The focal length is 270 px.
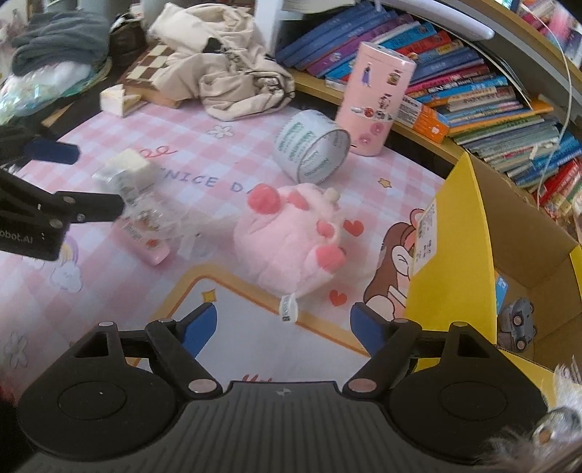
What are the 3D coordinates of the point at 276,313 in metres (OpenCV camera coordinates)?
(-0.004, 0.058, 0.220)

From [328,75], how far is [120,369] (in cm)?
55.2

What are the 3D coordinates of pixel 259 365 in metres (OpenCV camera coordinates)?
(-0.016, 0.093, 0.192)

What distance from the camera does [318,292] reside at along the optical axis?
0.779 feet

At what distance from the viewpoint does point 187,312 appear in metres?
0.207

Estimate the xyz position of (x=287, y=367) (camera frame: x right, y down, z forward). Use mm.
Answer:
(5, 96, 194)

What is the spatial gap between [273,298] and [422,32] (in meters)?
0.482

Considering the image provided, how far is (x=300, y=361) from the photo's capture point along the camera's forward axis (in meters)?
0.198

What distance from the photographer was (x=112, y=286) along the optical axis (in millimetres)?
206

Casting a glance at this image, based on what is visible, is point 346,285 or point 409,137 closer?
point 346,285

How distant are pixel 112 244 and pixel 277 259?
0.168 meters

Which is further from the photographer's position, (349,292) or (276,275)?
(349,292)

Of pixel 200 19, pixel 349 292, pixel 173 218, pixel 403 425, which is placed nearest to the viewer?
pixel 403 425

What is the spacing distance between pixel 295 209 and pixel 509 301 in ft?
1.063

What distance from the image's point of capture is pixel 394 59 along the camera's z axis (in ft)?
0.860

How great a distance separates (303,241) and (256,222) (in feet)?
0.113

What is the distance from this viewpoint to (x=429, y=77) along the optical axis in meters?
0.363

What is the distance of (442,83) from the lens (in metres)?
0.358

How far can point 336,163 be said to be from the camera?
320 millimetres

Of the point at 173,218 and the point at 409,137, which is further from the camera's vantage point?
the point at 409,137

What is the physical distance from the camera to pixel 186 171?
0.304 m

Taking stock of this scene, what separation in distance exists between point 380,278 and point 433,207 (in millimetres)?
106

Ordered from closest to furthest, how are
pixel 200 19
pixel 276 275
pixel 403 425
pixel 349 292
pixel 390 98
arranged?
pixel 403 425 → pixel 276 275 → pixel 349 292 → pixel 390 98 → pixel 200 19
